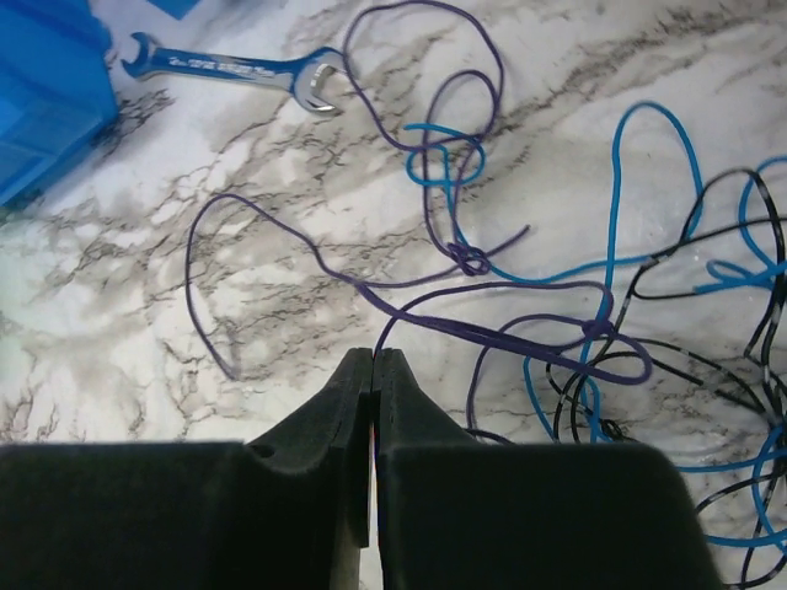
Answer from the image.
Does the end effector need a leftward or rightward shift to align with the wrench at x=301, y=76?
left
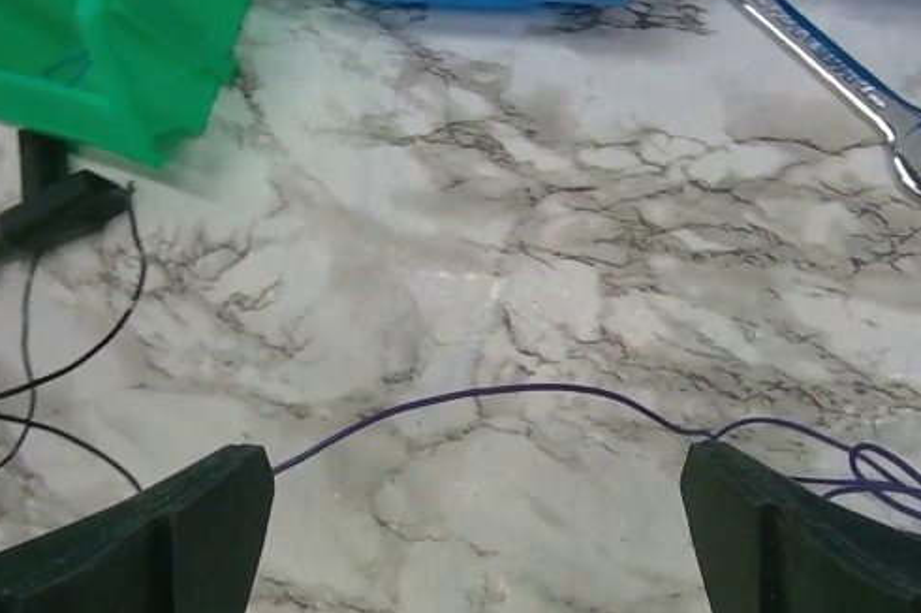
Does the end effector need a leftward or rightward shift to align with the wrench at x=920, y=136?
right
